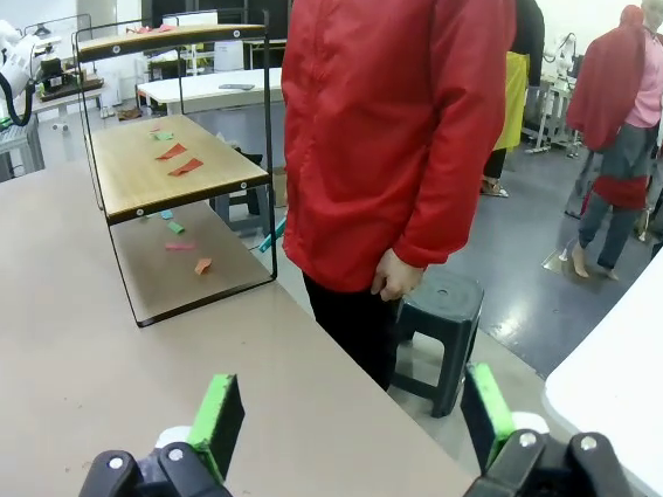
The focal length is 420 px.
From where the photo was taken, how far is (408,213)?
71.3cm

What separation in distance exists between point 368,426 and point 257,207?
86.93 inches

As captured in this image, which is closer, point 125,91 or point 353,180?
point 353,180

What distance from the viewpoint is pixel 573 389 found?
430mm

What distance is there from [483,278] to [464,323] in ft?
3.311

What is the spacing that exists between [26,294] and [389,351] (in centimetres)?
81.2

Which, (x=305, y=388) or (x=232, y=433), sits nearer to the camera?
(x=232, y=433)

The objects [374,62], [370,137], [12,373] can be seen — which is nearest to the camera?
[12,373]

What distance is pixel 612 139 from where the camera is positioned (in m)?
1.797

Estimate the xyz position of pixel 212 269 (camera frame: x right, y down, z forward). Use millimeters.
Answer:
(-180, 31, 617)

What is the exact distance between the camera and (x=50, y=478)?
0.301 m

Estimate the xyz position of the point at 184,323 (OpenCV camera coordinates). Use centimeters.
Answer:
(-18.9, 9.5, 51.3)

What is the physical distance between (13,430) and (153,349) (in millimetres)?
205

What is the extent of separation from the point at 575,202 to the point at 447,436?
231.0 centimetres

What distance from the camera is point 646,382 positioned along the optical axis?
0.431 meters

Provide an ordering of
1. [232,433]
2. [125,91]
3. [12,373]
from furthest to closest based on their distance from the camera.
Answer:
[125,91], [12,373], [232,433]

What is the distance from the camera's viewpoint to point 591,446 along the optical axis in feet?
0.270

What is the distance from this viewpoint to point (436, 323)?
1.235 meters

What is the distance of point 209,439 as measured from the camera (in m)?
0.101

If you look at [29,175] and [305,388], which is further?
[29,175]

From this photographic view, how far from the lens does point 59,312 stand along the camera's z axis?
507 millimetres

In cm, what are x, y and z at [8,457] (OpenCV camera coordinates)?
(-34.0, 21.6, 30.7)

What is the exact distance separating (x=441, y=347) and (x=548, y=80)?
3620 millimetres
